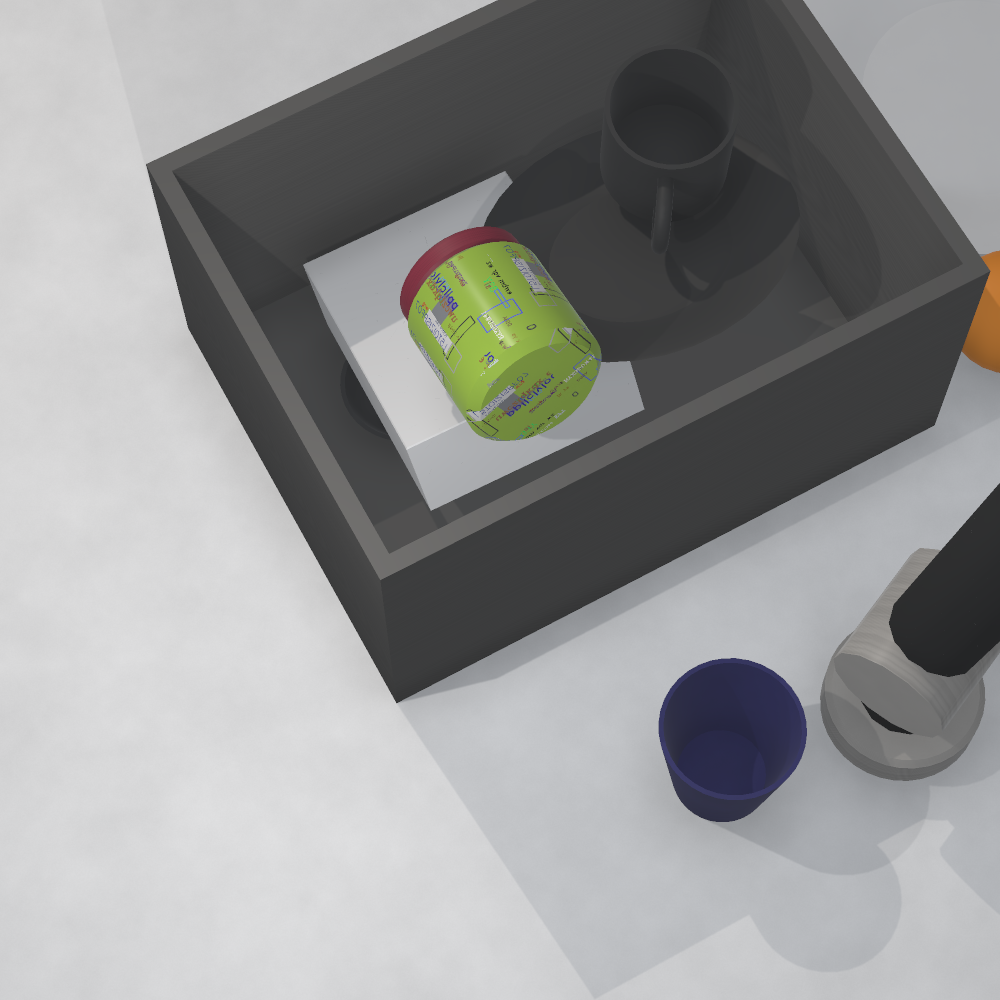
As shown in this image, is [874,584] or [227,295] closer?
[227,295]

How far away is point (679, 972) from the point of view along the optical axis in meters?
1.597

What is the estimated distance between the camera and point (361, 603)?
5.214 feet

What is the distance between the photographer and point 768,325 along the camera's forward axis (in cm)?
176.0

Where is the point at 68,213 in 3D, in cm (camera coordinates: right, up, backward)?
(-29.4, 19.5, -179.8)

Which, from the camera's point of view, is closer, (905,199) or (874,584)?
(905,199)

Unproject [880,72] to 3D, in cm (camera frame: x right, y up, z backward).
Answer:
(26.5, 29.7, -183.3)

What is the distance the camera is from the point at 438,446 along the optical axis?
158.5 cm

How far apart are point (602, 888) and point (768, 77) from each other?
1.720 ft

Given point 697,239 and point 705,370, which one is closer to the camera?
point 697,239

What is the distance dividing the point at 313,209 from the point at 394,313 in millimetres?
90

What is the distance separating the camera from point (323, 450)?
149.0 centimetres

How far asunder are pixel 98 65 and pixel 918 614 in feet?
2.423

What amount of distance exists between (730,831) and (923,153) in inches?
19.66

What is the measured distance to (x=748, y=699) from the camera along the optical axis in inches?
63.29

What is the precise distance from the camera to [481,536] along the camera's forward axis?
1482mm

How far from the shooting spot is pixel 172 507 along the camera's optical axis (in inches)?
67.52
